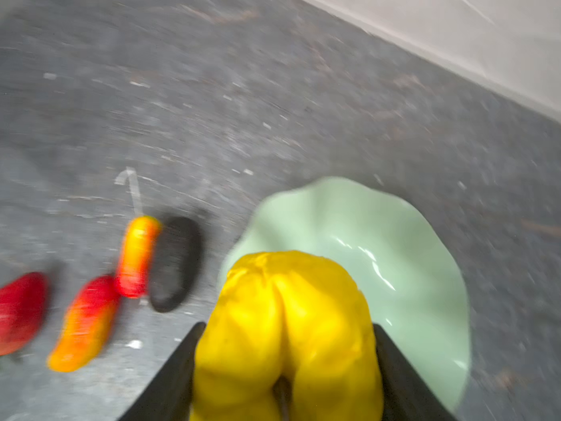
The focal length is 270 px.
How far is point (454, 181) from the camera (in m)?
0.354
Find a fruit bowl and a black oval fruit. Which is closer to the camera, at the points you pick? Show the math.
Fruit bowl: pixel (347, 223), depth ~ 30.0 cm
Black oval fruit: pixel (174, 266), depth ~ 27.2 cm
Comparison: 27.2 < 30.0
Closer: black oval fruit
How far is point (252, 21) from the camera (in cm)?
43.1
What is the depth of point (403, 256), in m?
0.283
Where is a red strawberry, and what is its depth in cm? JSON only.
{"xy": [1, 322], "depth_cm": 25.4}
